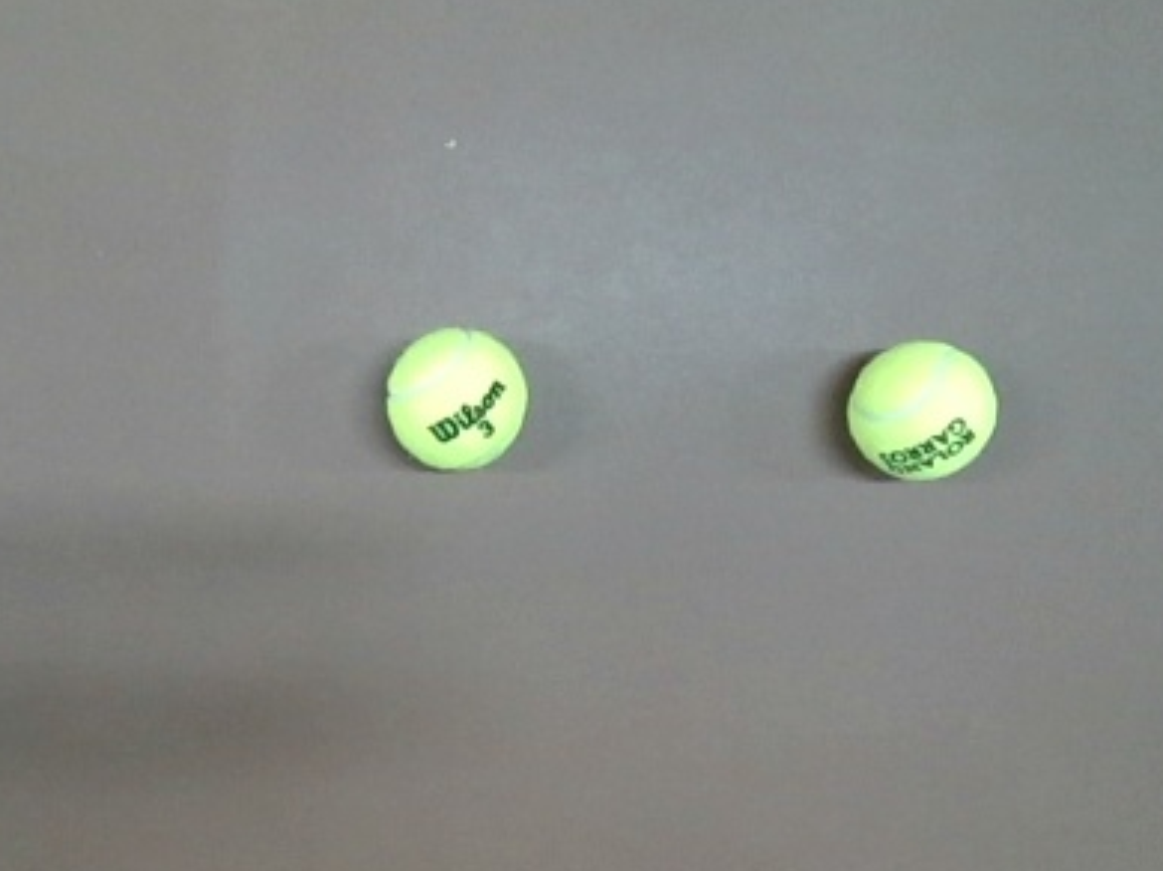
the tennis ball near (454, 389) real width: 6.5 centimeters.
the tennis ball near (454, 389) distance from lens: 54.0 centimeters.
